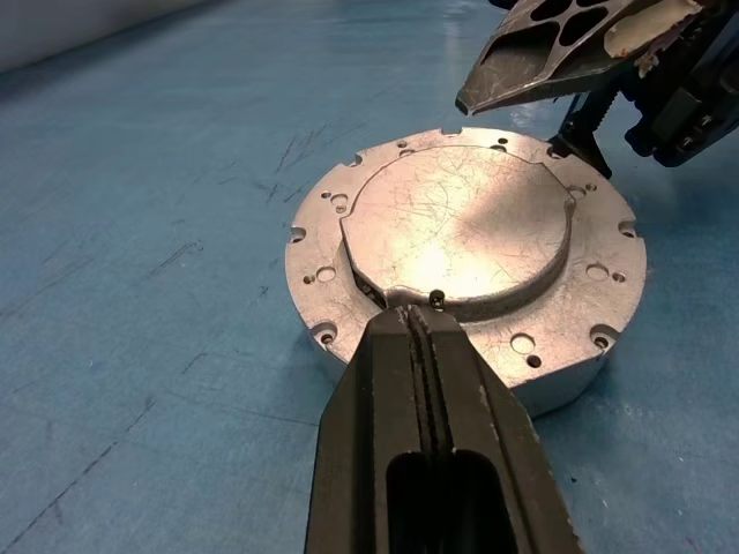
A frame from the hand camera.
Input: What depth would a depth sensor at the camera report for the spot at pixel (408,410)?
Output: Around 6.5cm.
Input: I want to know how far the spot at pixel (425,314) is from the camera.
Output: Around 9.9cm.
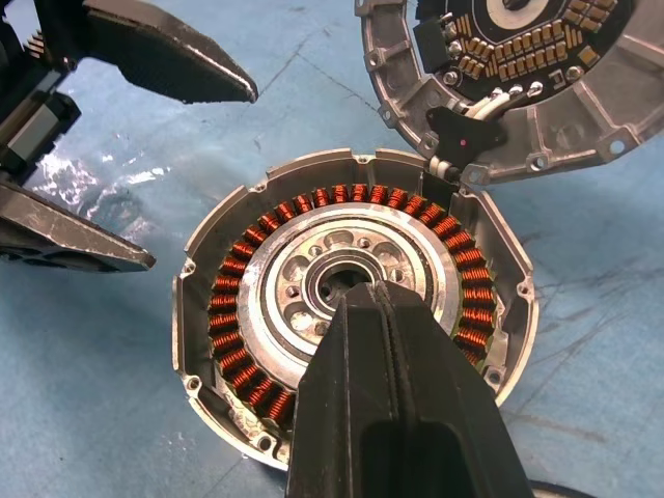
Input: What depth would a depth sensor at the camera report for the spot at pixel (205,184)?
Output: Around 18.5cm.
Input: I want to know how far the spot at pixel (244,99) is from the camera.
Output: Around 11.5cm.
